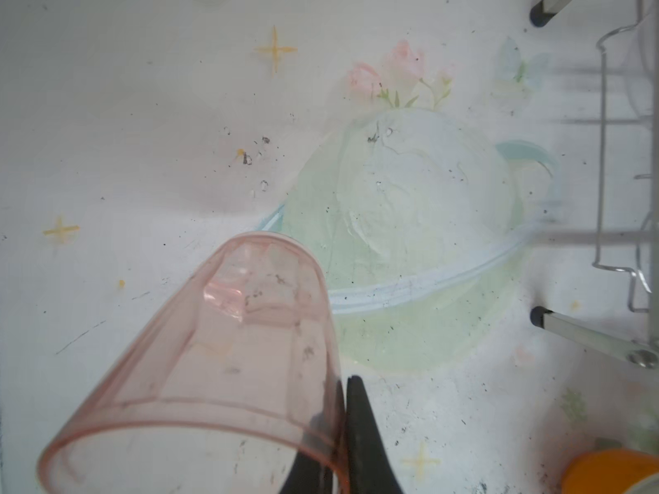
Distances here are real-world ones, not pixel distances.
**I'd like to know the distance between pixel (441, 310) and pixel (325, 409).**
171 mm.

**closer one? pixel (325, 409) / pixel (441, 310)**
Pixel (325, 409).

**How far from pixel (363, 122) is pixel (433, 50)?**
77 mm.

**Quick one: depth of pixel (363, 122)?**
210 mm.

